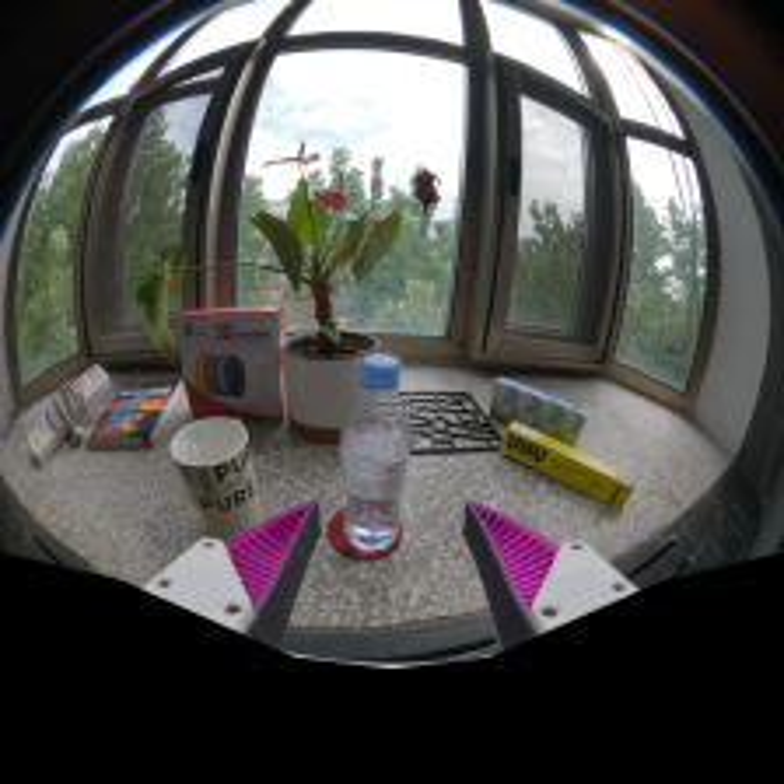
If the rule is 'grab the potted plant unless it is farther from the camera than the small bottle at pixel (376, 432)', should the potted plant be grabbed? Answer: no
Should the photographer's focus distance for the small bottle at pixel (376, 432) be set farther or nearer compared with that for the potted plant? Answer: nearer
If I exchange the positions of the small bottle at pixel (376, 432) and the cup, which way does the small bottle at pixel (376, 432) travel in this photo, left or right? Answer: left
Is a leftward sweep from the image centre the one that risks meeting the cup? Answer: yes
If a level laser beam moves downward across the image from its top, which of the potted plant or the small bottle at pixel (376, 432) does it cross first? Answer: the potted plant
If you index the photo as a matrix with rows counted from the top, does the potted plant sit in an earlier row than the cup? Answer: yes
